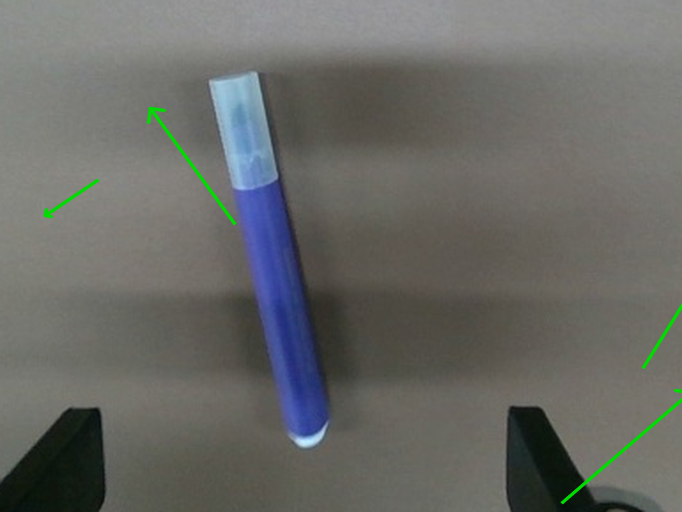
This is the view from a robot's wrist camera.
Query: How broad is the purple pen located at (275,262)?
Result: 16 mm.
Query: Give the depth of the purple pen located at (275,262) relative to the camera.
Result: 217 mm.
